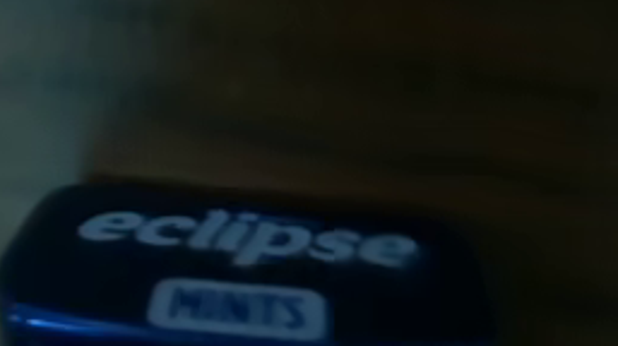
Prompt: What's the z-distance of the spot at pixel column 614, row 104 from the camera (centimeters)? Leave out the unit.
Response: 7.3

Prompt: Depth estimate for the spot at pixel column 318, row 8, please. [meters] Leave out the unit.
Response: 0.070

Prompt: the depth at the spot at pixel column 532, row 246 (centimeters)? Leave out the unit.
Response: 7.9

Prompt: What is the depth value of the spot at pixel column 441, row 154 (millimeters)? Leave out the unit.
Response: 75

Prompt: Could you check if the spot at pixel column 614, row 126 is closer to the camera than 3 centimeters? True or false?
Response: false

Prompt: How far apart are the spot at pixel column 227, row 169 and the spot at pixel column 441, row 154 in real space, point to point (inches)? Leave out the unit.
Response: 0.8

